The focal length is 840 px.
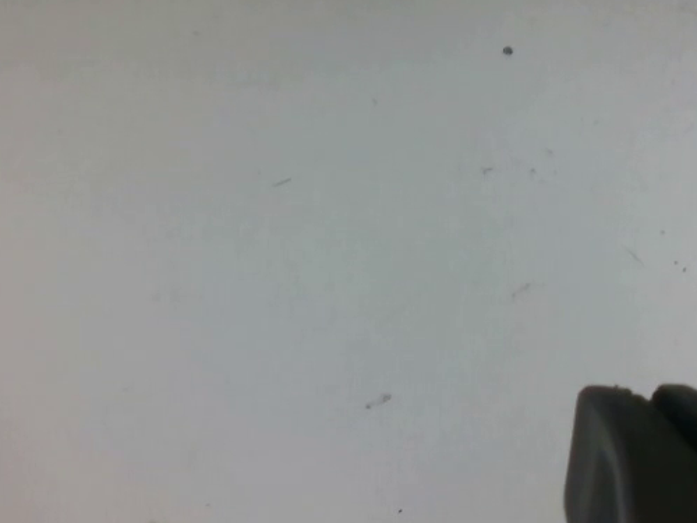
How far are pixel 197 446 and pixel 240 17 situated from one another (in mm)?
129

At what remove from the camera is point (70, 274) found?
0.802 feet

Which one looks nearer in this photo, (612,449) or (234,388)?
(612,449)

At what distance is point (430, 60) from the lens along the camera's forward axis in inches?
10.13

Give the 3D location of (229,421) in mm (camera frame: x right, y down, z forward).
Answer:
(-34, 46, 240)

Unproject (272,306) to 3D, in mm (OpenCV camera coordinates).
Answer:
(-22, 13, 244)

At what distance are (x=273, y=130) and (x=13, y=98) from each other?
0.079 meters

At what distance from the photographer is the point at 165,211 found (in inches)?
9.76

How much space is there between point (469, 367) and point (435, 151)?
0.064 metres

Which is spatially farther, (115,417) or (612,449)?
(115,417)

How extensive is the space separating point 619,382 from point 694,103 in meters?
0.087

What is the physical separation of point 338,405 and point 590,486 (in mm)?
139

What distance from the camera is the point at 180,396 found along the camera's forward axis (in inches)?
9.44

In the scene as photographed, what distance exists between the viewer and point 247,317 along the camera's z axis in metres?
0.243

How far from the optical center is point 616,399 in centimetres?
10.9

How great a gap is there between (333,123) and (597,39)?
8.4 cm

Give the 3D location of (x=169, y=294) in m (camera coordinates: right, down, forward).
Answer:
(-0.052, 0.010, 0.244)

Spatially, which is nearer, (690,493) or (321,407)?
(690,493)

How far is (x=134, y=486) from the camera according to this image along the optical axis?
0.236 metres

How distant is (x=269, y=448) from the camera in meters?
0.240

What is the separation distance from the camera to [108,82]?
0.254 meters
